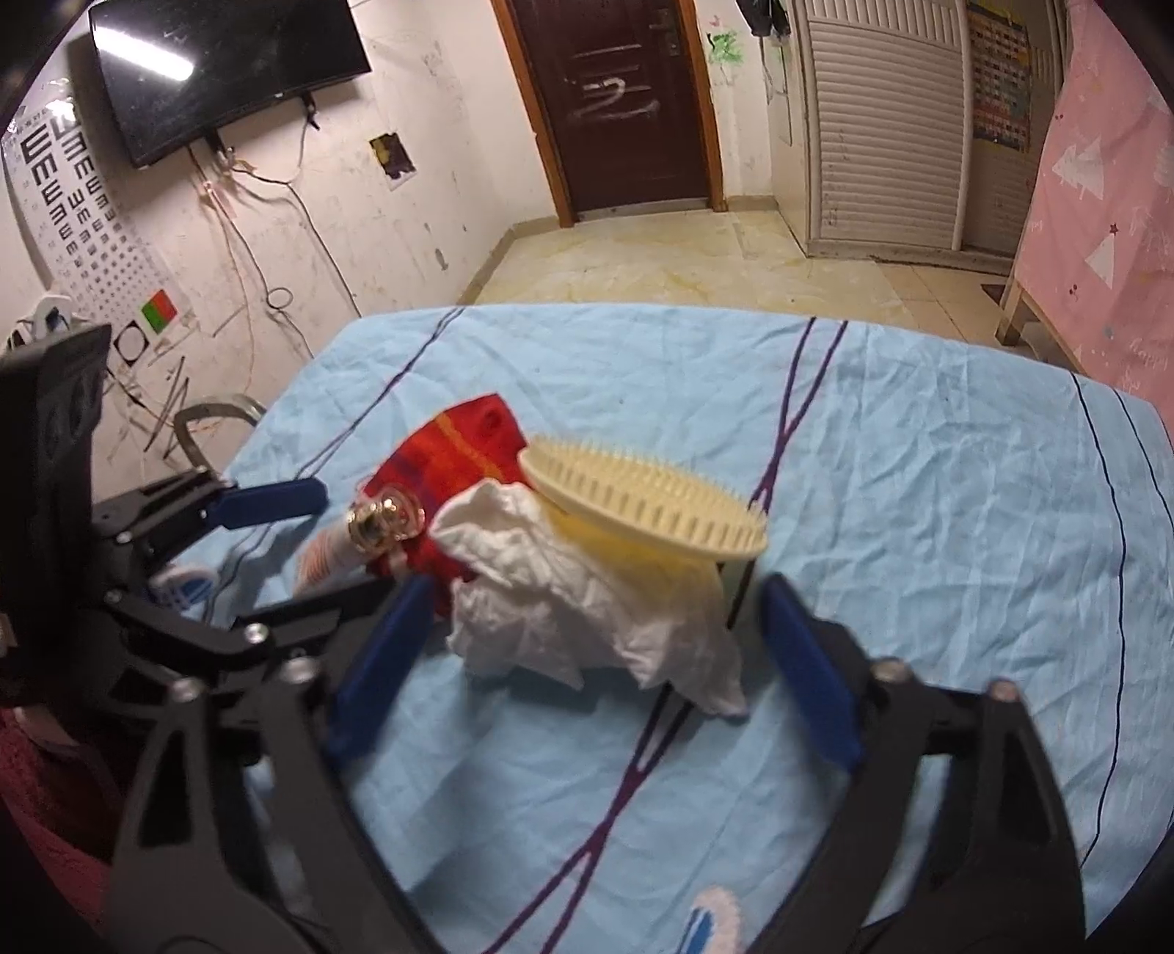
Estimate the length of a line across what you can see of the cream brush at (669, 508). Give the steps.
Actual size: about 6.8 cm
Opposite edges: (519, 461), (766, 538)
Apparent size = sqrt((766 - 519)^2 + (538 - 461)^2) = 259 px
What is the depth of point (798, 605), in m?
0.09
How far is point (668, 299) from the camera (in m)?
1.59
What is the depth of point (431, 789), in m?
0.10
